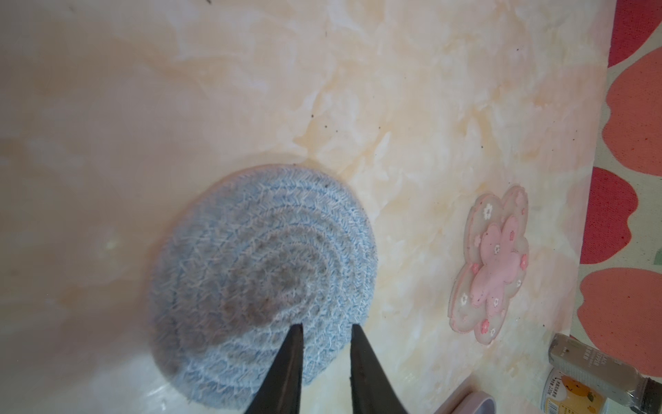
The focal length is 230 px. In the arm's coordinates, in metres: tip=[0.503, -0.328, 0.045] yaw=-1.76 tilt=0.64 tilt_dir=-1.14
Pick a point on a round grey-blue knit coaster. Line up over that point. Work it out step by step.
Round grey-blue knit coaster: pixel (267, 257)
Where the gripper would land: (296, 305)
Offset right in the picture ≈ -0.014 m
Offset up in the picture ≈ 0.026 m
Picture right, in the arm's axes = (cos(yaw), sin(yaw)) = (cos(-1.76), sin(-1.76)) = (-0.188, -0.982)
Picture up, in the arm's axes = (-sin(yaw), cos(yaw)) = (0.982, -0.188)
Move = offset right × picture right + offset up × picture up = -0.014 × (-0.188, -0.982) + 0.026 × (0.982, -0.188) = (0.028, 0.009) m
Target = tip + move = (0.503, -0.328) + (0.028, 0.009) = (0.531, -0.319) m
Distance to move = √(0.028² + 0.009²) = 0.029 m
Lined up before the move (within 0.02 m)? 0.029 ≥ 0.02, so no
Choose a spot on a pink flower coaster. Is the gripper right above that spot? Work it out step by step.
Pink flower coaster: pixel (488, 282)
Where the gripper would land: (296, 305)
Offset right in the picture ≈ 0.206 m
Offset up in the picture ≈ -0.037 m (measured in the arm's xy plane; from this camera angle, the point appears above the landing spot)
Picture right, in the arm's axes = (cos(yaw), sin(yaw)) = (cos(-1.76), sin(-1.76)) = (-0.188, -0.982)
Picture up, in the arm's axes = (-sin(yaw), cos(yaw)) = (0.982, -0.188)
Move = offset right × picture right + offset up × picture up = 0.206 × (-0.188, -0.982) + (-0.037) × (0.982, -0.188) = (-0.075, -0.195) m
Target = tip + move = (0.503, -0.328) + (-0.075, -0.195) = (0.428, -0.523) m
Distance to move = √((-0.075)² + (-0.195)²) = 0.209 m
Lined up (within 0.02 m)? 0.209 ≥ 0.02, so no
